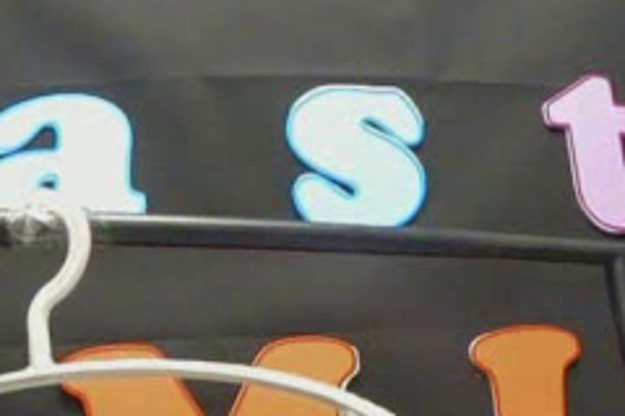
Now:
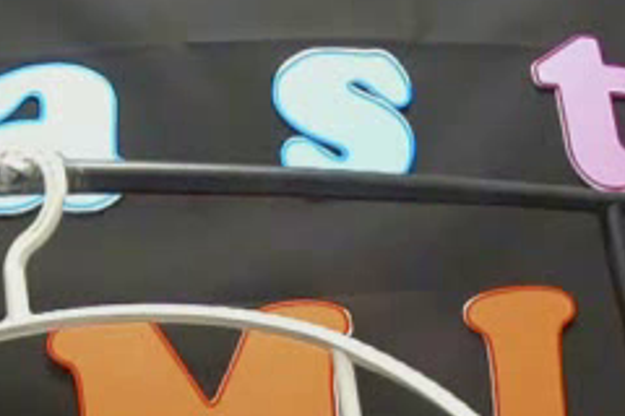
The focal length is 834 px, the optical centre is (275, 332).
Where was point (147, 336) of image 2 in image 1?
[159, 379]
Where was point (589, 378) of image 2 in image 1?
out of view
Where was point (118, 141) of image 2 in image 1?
[132, 174]
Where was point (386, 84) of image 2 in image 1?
[399, 122]
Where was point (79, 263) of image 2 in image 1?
[93, 298]
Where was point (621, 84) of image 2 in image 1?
out of view
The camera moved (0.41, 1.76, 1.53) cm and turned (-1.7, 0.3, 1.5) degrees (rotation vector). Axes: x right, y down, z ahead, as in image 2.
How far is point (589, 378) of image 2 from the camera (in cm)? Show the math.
Match in image 1: out of view, so can't triangulate
Estimated depth ~ 109.8 cm
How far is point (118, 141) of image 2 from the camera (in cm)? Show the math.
Match in image 1: (132, 174)
Lens distortion: too large to triangulate
Estimated depth ~ 107.9 cm
